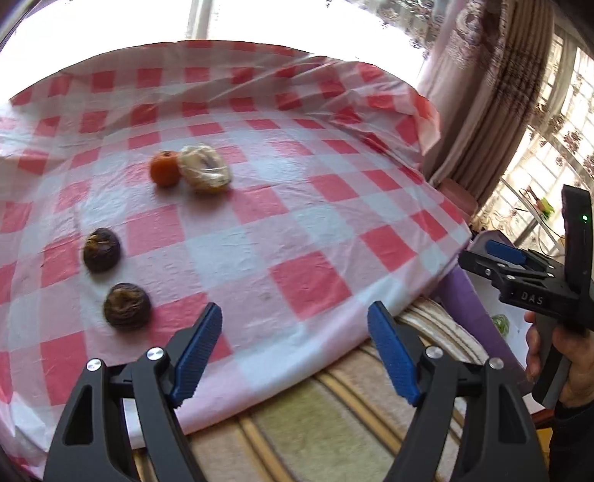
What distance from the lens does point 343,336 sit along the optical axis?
0.169 meters

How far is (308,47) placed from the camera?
0.561 meters

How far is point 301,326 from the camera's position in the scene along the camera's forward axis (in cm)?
17.0

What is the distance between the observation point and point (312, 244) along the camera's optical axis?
0.757ft

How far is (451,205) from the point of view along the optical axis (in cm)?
38.0

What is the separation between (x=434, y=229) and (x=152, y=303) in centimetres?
35.6

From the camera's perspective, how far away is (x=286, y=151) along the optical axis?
35.5 centimetres

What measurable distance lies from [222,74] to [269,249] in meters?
0.476

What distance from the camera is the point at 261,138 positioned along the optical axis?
1.217 ft

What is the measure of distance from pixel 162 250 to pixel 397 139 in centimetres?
45.7

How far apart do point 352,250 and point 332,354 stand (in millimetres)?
114

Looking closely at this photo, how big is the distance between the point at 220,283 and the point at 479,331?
0.999ft

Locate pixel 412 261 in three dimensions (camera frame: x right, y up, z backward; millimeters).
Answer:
(133, -23, -249)

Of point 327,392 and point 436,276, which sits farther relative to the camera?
point 436,276

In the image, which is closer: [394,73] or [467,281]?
[467,281]

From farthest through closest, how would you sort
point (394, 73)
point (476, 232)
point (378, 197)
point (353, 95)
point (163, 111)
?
point (476, 232)
point (394, 73)
point (353, 95)
point (163, 111)
point (378, 197)

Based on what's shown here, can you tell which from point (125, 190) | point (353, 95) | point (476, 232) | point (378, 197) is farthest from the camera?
point (476, 232)

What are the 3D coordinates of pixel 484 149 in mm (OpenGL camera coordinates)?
(1232, 608, -1095)

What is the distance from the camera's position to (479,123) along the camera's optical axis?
1064mm

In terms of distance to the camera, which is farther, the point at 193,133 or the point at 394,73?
the point at 394,73

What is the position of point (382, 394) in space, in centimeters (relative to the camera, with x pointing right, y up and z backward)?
(6.0, -10.7, -13.2)

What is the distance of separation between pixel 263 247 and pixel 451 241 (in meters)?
0.279

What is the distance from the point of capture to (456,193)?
3.492ft
